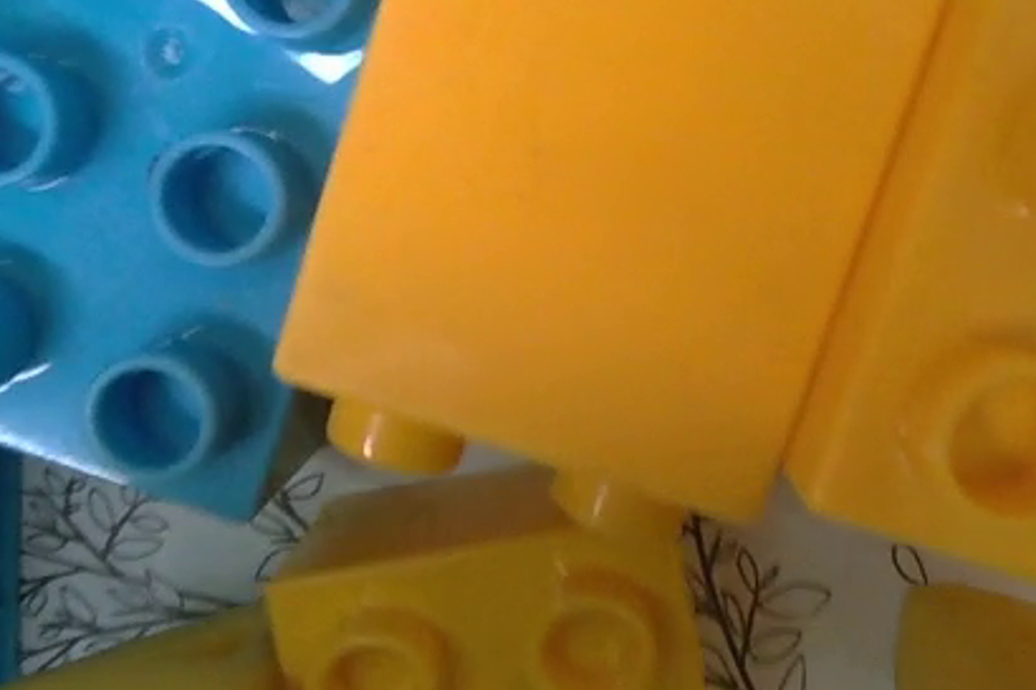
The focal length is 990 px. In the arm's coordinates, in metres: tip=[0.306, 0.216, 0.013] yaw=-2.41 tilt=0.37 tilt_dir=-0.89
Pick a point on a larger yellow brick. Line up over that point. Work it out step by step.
Larger yellow brick: at (630, 163)
Going straight down, the gripper lands at: (623, 638)
Offset right in the image ≈ 0.000 m
Offset up in the image ≈ 0.044 m
Image right, in the arm's axes = (cos(yaw), sin(yaw)) = (cos(-2.41), sin(-2.41)) = (-0.744, -0.668)
Image up, in the arm's axes = (-sin(yaw), cos(yaw)) = (0.668, -0.744)
Move = offset right × image right + offset up × image up = 0.000 × (-0.744, -0.668) + 0.044 × (0.668, -0.744) = (0.029, -0.033) m
New position = tip + move = (0.306, 0.216) + (0.029, -0.033) = (0.335, 0.183) m
Length of the move = √(0.029² + (-0.033)²) = 0.044 m
Lined up to begin with (within 0.02 m)? 0.044 ≥ 0.02, so no
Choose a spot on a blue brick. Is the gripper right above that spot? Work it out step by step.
Blue brick: at (127, 87)
Going straight down, the gripper lands at: (623, 638)
Offset right in the image ≈ -0.035 m
Offset up in the image ≈ 0.050 m
Image right, in the arm's axes = (cos(yaw), sin(yaw)) = (cos(-2.41), sin(-2.41)) = (-0.744, -0.668)
Image up, in the arm's axes = (-sin(yaw), cos(yaw)) = (0.668, -0.744)
Move = offset right × image right + offset up × image up = -0.035 × (-0.744, -0.668) + 0.050 × (0.668, -0.744) = (0.059, -0.014) m
New position = tip + move = (0.306, 0.216) + (0.059, -0.014) = (0.365, 0.202) m
Length of the move = √(0.059² + (-0.014)²) = 0.061 m
Lined up (within 0.02 m)? 0.061 ≥ 0.02, so no
